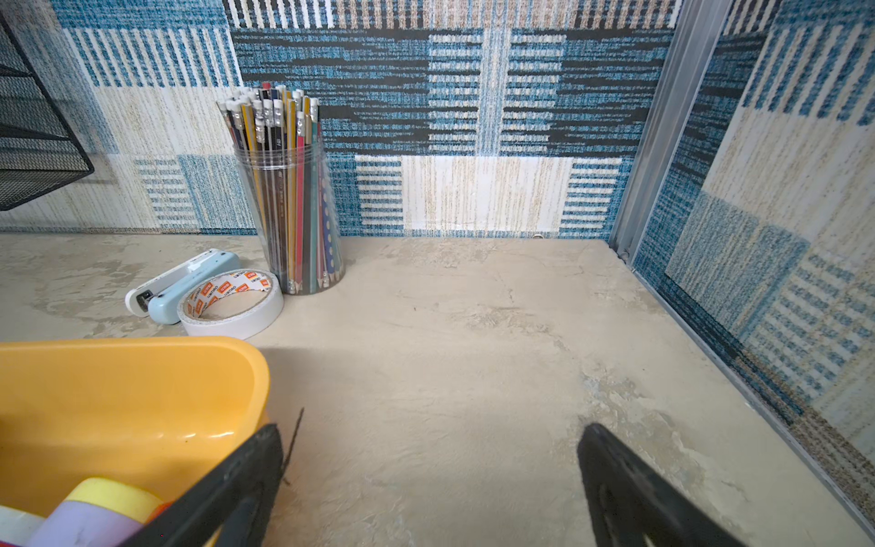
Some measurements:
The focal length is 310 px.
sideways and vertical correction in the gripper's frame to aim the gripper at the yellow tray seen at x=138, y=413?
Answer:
left by 20.7 centimetres, then down by 9.1 centimetres
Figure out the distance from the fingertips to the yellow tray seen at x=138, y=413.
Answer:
24.2 centimetres
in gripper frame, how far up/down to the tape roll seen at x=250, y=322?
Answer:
down by 8.5 centimetres
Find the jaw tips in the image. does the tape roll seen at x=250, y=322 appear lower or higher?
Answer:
higher
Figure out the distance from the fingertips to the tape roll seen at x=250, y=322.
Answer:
26.6 centimetres
